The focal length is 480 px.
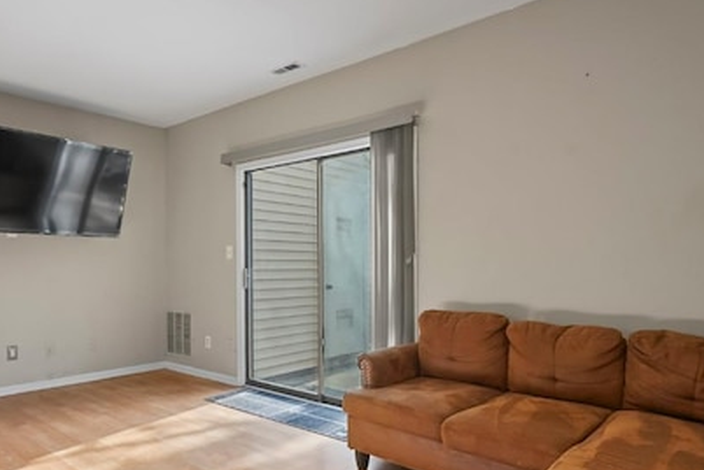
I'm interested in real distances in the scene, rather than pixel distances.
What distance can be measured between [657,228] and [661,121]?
1.83 feet

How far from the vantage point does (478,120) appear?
10.9ft

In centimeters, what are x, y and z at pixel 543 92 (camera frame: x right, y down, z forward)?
(113, -85, 311)

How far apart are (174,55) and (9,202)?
6.12 feet

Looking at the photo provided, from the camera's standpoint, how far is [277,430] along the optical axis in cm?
340

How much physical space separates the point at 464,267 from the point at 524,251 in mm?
394

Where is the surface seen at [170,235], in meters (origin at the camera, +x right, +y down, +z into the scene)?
(-2.14, 0.02, 5.47)

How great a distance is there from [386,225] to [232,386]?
7.66ft

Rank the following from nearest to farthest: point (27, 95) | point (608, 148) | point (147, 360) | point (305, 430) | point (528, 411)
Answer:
point (528, 411) → point (608, 148) → point (305, 430) → point (27, 95) → point (147, 360)

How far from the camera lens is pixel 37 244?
441cm

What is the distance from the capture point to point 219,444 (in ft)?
10.1

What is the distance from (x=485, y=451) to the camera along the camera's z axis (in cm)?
225

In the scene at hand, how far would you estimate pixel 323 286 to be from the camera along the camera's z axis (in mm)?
4384

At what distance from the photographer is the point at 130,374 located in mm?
4985

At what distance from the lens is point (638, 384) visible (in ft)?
8.09

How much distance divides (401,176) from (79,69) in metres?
2.73

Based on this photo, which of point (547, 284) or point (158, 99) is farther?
point (158, 99)

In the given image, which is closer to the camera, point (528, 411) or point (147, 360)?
point (528, 411)

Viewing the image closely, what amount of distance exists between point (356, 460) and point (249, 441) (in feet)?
2.69

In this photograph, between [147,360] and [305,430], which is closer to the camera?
[305,430]

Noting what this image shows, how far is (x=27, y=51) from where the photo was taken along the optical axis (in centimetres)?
345

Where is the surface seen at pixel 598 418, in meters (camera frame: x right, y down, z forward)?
(1.12, 0.85, 2.33)

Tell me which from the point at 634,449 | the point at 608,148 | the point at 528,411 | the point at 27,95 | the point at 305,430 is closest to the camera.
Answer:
the point at 634,449
